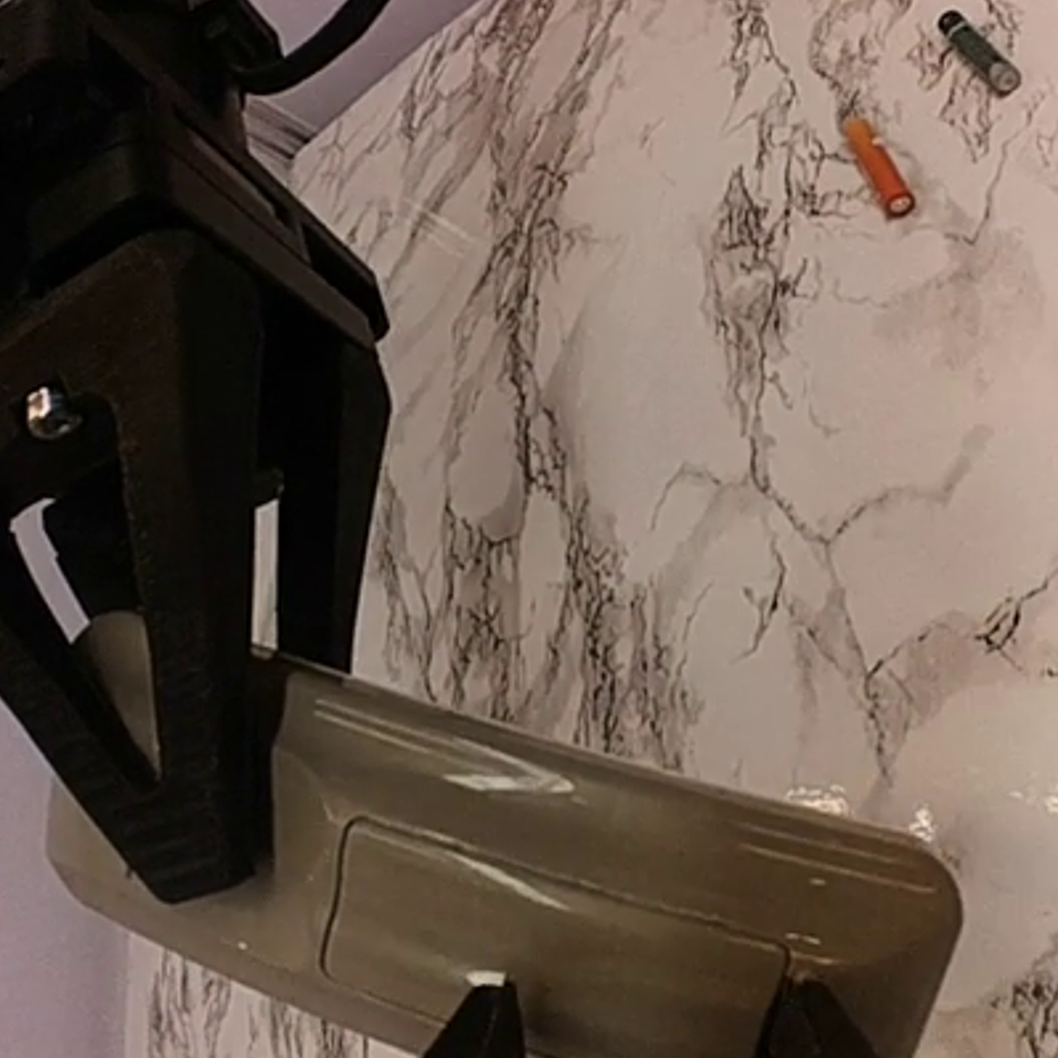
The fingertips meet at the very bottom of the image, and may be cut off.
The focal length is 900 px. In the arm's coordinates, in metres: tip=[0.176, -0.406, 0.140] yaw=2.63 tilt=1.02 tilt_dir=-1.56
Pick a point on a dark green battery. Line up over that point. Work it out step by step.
Dark green battery: pixel (998, 70)
Where the gripper would land: (662, 1022)
Offset right in the image ≈ 0.055 m
Offset up in the image ≈ 0.249 m
Image right, in the arm's axes = (cos(yaw), sin(yaw)) = (cos(2.63), sin(2.63)) = (-0.872, 0.490)
Image up, in the arm's axes = (-sin(yaw), cos(yaw)) = (-0.490, -0.872)
Move = offset right × image right + offset up × image up = 0.055 × (-0.872, 0.490) + 0.249 × (-0.490, -0.872) = (-0.170, -0.190) m
Goal = tip + move = (0.176, -0.406) + (-0.170, -0.190) = (0.006, -0.596) m
Distance to move = √((-0.170)² + (-0.190)²) = 0.255 m
Lined up before the move (within 0.02 m)? 0.255 ≥ 0.02, so no
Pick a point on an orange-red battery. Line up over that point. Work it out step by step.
Orange-red battery: pixel (879, 168)
Where the gripper would land: (662, 1022)
Offset right in the image ≈ 0.006 m
Offset up in the image ≈ 0.230 m
Image right, in the arm's axes = (cos(yaw), sin(yaw)) = (cos(2.63), sin(2.63)) = (-0.872, 0.490)
Image up, in the arm's axes = (-sin(yaw), cos(yaw)) = (-0.490, -0.872)
Move = offset right × image right + offset up × image up = 0.006 × (-0.872, 0.490) + 0.230 × (-0.490, -0.872) = (-0.118, -0.198) m
Goal = tip + move = (0.176, -0.406) + (-0.118, -0.198) = (0.058, -0.604) m
Distance to move = √((-0.118)² + (-0.198)²) = 0.230 m
Lined up before the move (within 0.02 m)? 0.230 ≥ 0.02, so no
